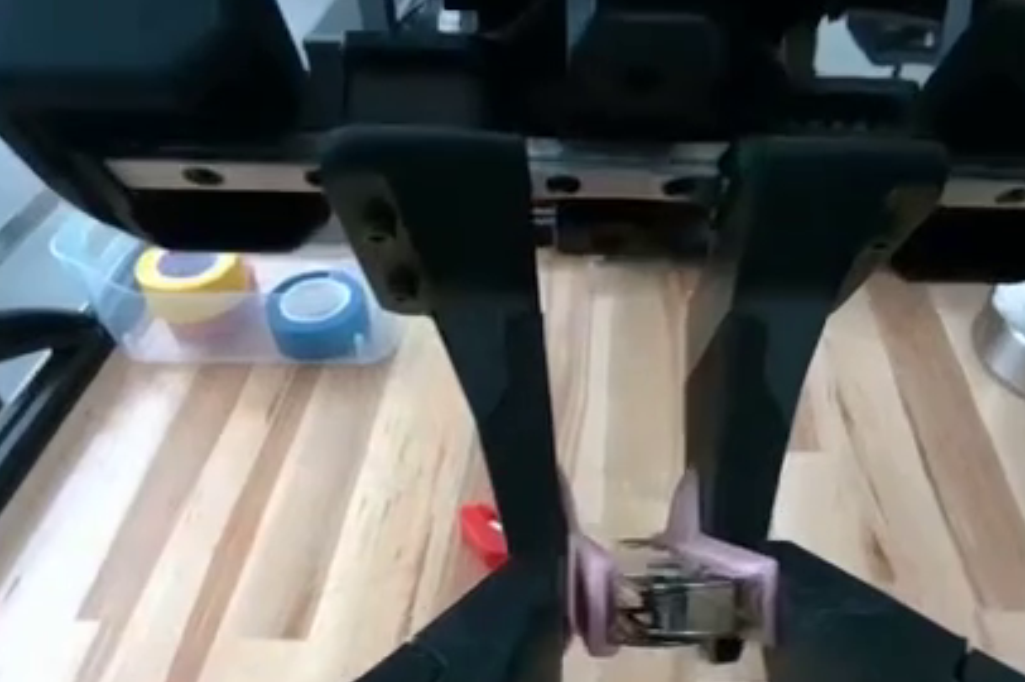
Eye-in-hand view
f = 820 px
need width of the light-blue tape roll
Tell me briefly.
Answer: Around 2.3 inches, I'd say.
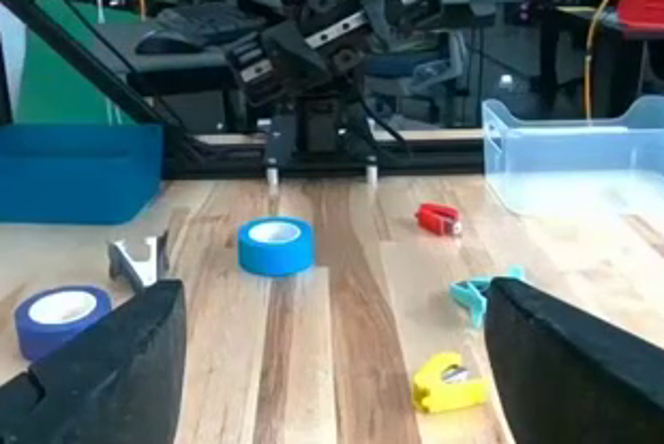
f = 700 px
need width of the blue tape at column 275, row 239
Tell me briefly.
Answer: Around 2.3 inches, I'd say.
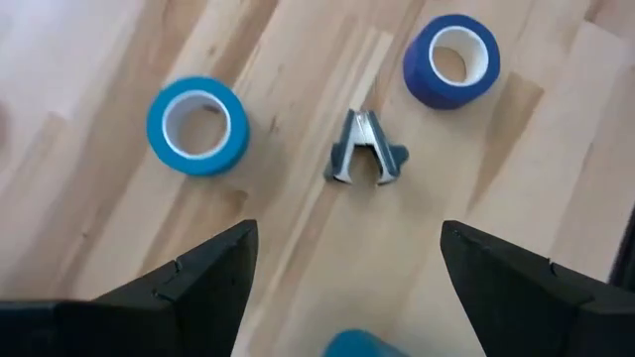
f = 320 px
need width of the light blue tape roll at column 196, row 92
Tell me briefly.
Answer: Around 2.4 inches, I'd say.
